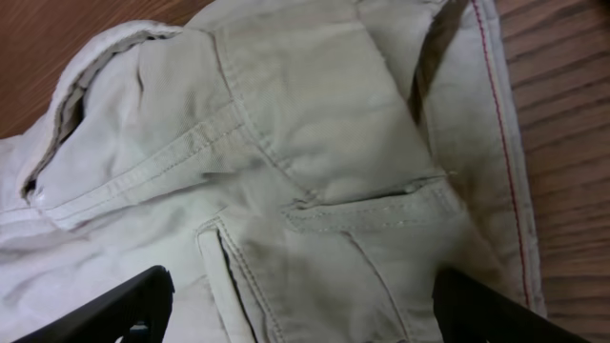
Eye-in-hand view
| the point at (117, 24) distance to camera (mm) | 246 |
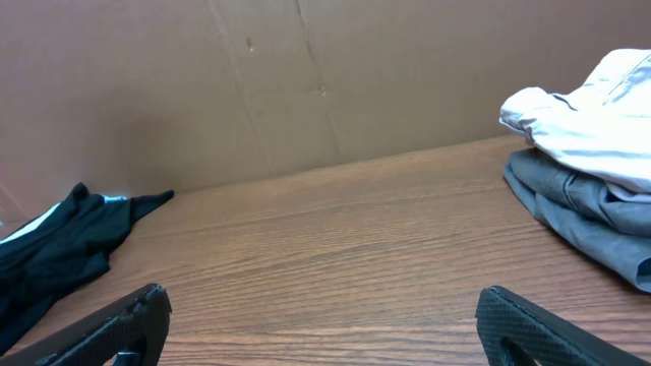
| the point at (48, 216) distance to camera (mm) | 712 |
